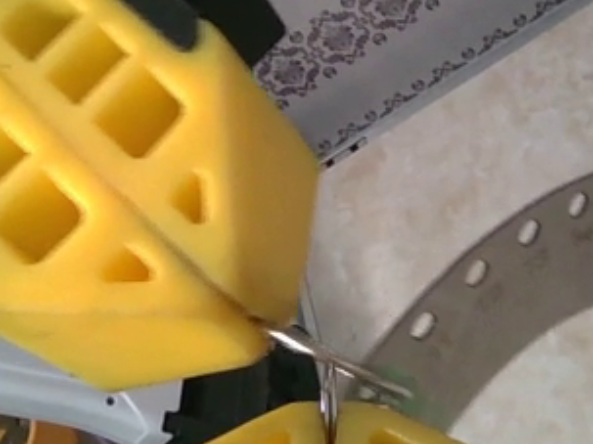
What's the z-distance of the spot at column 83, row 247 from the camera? About 9.8cm
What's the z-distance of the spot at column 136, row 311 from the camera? About 9.5cm
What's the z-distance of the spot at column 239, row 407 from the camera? About 51.9cm
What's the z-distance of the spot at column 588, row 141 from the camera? About 58.8cm
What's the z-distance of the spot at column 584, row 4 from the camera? About 65.4cm
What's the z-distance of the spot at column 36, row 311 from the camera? About 9.8cm
